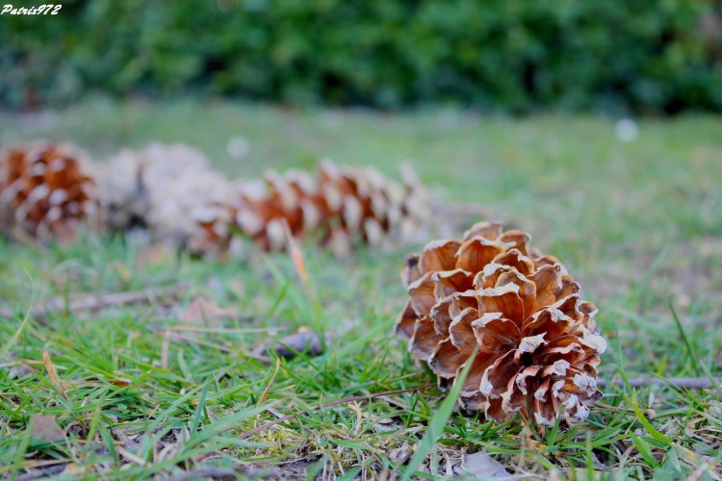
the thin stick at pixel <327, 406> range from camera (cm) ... 38.6
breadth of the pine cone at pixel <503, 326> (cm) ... 6.5
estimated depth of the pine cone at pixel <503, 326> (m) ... 0.376
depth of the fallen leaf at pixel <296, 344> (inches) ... 17.7
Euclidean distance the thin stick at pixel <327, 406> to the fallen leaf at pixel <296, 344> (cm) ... 6.7
